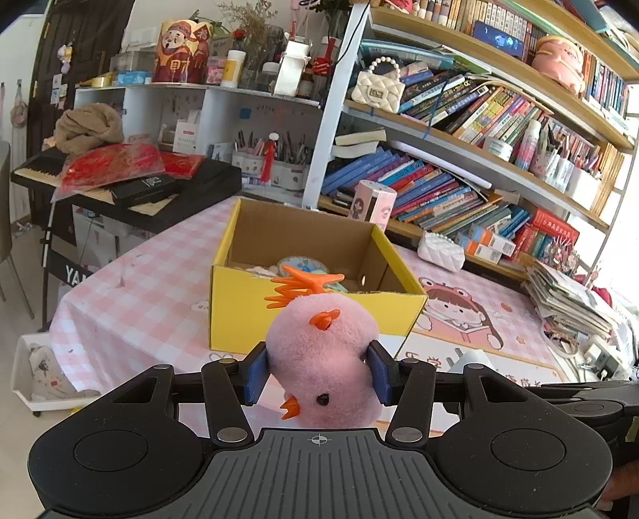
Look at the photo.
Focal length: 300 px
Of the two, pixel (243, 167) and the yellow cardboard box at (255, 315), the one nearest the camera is the yellow cardboard box at (255, 315).
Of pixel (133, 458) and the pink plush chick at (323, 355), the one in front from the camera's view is pixel (133, 458).
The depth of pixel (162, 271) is 43.2 cm.
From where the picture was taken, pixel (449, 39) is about 56.1 cm away.
